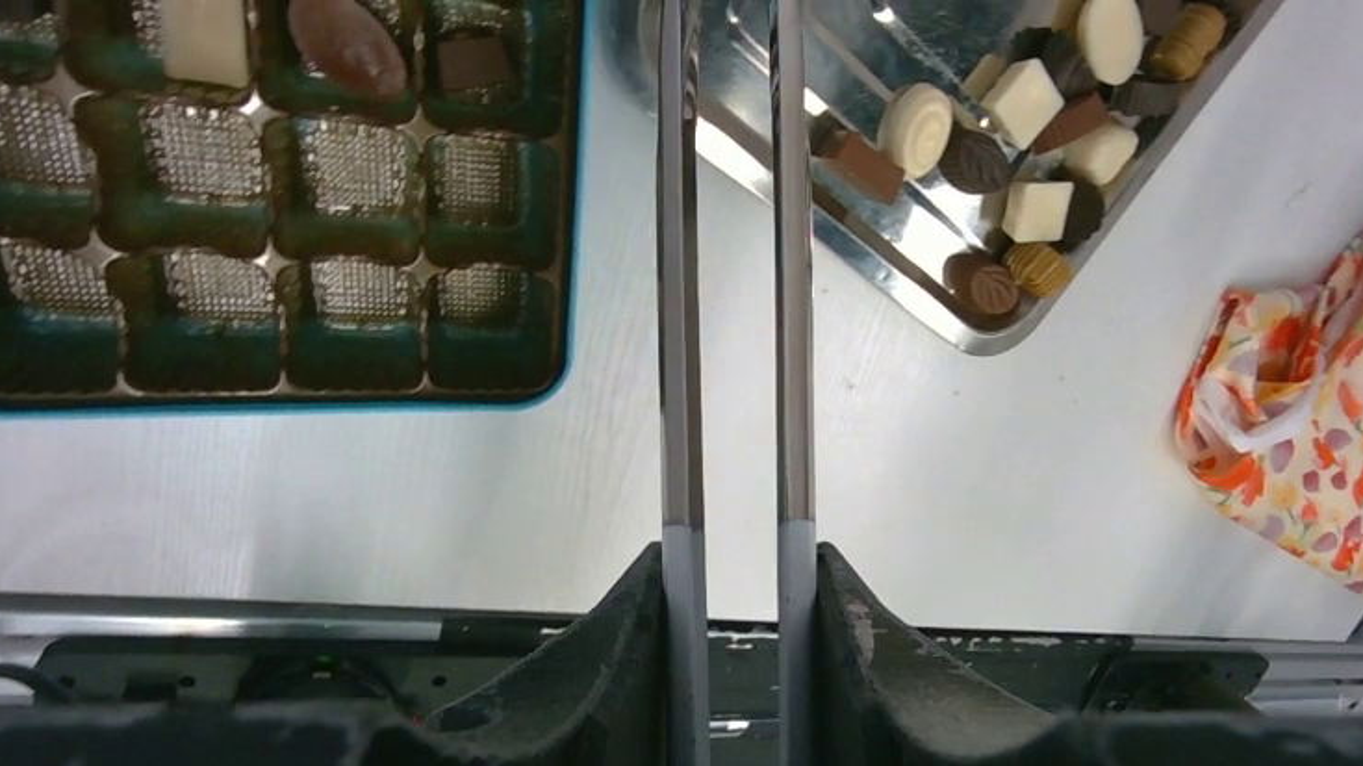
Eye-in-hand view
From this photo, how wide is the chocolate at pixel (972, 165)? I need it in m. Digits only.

0.03

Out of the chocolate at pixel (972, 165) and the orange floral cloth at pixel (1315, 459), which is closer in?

chocolate

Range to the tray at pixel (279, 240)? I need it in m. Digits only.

0.24

